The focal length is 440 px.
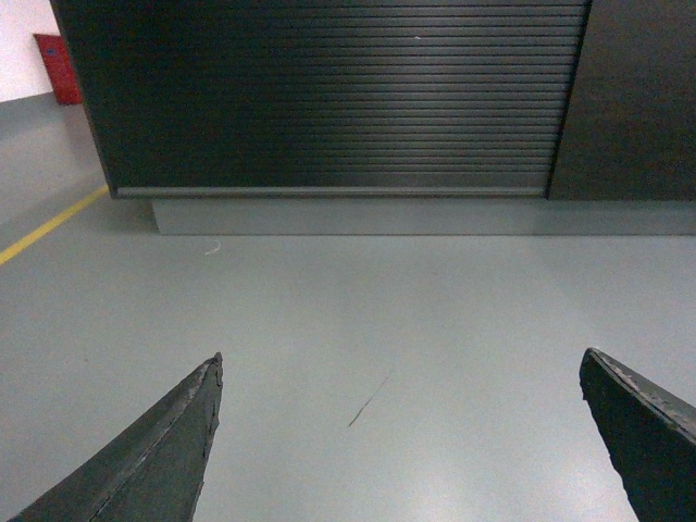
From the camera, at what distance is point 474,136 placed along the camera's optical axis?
1241mm

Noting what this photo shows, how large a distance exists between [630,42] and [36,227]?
194.7cm

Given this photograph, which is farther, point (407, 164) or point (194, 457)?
point (407, 164)

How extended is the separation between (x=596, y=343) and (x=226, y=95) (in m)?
1.146

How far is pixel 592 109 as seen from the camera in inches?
46.31

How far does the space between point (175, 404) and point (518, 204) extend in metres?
1.435

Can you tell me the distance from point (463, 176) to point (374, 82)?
37.5cm

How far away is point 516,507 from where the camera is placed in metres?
0.676

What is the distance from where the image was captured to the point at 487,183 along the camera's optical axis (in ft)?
4.279

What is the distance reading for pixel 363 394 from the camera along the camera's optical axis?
876mm

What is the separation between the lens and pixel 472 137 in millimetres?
1243

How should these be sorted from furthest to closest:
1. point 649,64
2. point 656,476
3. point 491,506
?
point 649,64 > point 491,506 > point 656,476

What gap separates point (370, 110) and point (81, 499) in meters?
1.252

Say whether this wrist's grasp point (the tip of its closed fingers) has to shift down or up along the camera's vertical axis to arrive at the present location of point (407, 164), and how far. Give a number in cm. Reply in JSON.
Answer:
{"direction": "up", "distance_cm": 33.4}

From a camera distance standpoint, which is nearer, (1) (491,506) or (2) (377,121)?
(1) (491,506)

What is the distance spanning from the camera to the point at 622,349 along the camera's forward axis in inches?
38.72

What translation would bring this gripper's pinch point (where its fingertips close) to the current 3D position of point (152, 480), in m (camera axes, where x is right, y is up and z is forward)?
(-0.043, -0.013, -0.028)

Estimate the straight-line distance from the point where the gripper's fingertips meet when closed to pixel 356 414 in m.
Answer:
0.774

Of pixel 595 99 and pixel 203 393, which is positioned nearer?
pixel 203 393

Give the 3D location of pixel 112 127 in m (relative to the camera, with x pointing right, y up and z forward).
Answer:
(-0.719, 0.418, 1.270)

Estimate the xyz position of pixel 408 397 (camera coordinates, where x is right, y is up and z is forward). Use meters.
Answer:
(0.101, -0.255, 0.869)

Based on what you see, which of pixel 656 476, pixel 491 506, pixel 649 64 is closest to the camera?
pixel 656 476

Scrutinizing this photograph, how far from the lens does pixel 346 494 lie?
27.36 inches

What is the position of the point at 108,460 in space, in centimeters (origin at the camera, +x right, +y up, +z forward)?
(-4.1, -3.1, 7.1)

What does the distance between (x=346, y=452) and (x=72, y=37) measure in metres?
1.262

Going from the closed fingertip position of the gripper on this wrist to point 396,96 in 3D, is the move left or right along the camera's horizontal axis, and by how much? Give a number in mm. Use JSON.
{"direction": "right", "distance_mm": 98}

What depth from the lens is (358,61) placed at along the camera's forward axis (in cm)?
115.6
